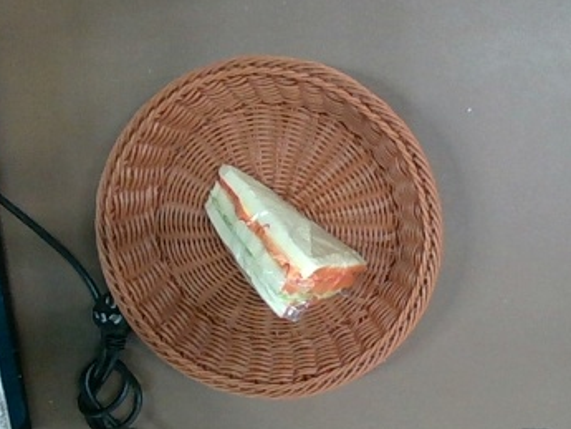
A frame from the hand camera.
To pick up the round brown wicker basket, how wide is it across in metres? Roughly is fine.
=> 0.29
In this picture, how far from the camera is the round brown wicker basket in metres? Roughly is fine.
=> 0.58
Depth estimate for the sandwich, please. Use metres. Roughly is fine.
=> 0.49
